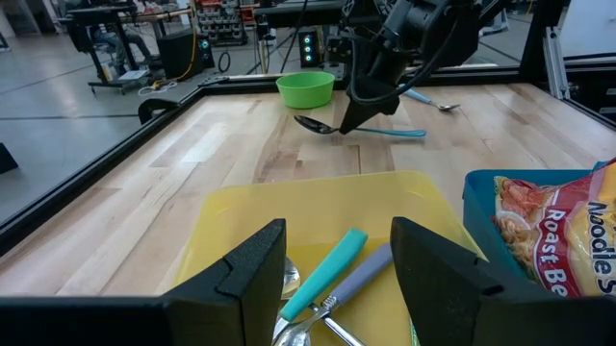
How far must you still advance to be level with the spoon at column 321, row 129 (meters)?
0.406 m
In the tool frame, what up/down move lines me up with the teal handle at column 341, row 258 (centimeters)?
Down: 9.4 cm
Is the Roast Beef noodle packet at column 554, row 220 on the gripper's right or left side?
Right
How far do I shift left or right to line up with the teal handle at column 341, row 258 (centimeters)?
Right: 1.4 cm
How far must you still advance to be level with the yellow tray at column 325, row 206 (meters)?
0.150 m
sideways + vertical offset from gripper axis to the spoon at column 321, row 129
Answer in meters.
Right: 0.006 m and down: 0.046 m
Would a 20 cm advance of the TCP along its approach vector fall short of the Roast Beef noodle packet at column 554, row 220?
No
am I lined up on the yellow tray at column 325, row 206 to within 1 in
No
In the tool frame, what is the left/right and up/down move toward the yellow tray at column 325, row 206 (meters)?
Right: 0.002 m and down: 0.062 m
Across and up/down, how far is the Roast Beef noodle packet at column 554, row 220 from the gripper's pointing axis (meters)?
Right: 0.134 m and down: 0.032 m
